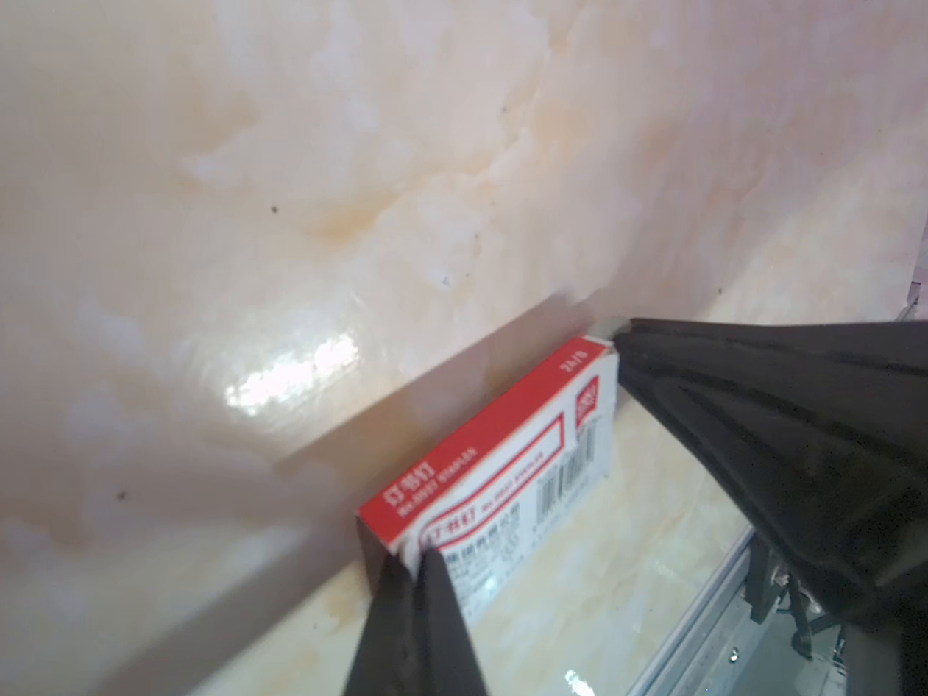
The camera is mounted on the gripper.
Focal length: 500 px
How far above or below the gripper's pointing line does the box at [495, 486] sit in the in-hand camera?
up: 0.011 meters

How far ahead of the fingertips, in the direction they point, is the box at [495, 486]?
0.011 meters

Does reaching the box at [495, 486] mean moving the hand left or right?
right

